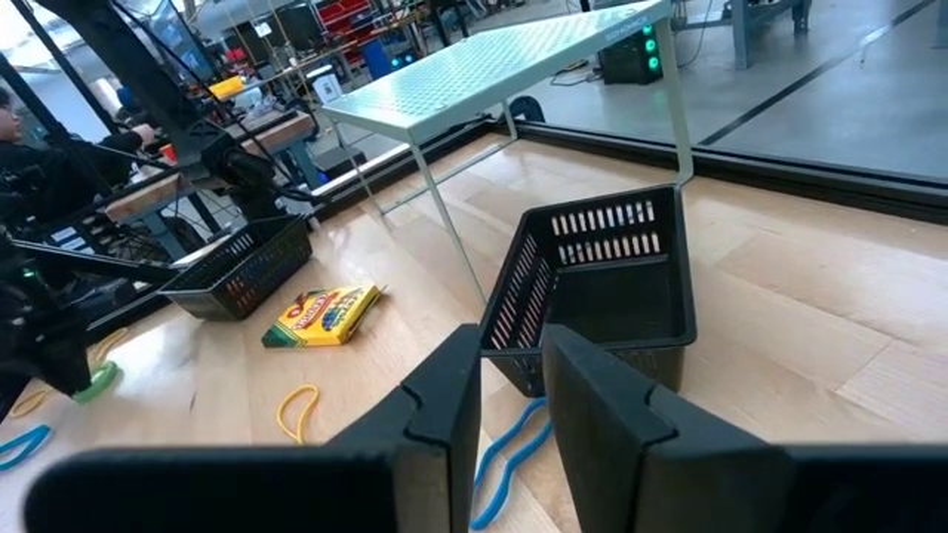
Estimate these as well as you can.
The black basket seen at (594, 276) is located 10 inches from the end effector's fingertips.
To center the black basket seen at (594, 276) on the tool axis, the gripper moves 3 inches to the right and 3 inches down.
